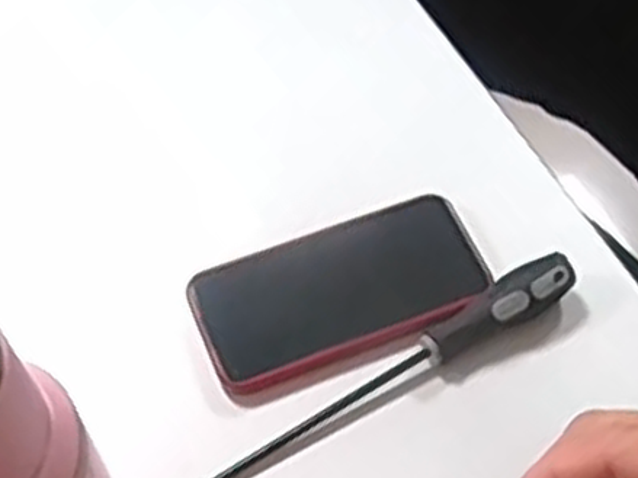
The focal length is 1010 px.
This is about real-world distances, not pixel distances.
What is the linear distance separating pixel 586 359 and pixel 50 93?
0.392 meters

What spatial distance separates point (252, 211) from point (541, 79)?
0.357 meters

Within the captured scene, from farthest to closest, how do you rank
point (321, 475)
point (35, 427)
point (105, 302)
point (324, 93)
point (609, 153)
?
1. point (609, 153)
2. point (324, 93)
3. point (105, 302)
4. point (321, 475)
5. point (35, 427)

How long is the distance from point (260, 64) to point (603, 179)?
0.351 meters

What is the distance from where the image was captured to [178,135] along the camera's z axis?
2.185ft

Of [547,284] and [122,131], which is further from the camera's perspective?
[122,131]

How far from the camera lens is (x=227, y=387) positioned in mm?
532

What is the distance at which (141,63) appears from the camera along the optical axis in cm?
70.3

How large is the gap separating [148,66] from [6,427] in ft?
1.322

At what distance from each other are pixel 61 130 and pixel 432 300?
0.281 m

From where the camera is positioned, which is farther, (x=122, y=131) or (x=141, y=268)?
(x=122, y=131)

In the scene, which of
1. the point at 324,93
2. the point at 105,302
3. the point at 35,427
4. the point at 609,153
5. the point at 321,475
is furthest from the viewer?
the point at 609,153

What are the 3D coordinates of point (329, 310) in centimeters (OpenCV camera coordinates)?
(0.6, 3.9, 55.2)

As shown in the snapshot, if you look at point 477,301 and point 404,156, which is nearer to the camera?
point 477,301

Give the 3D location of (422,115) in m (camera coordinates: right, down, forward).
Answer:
(0.064, -0.077, 0.635)

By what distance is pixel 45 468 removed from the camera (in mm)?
352

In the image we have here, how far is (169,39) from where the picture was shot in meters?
0.708

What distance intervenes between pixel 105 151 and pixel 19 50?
0.369ft

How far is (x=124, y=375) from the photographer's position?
21.71 inches

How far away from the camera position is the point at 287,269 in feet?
1.831

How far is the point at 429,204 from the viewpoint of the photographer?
1.888ft

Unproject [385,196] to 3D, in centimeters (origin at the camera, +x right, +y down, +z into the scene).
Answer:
(4.1, -2.5, 61.4)

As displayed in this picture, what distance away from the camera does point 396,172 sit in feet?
2.041
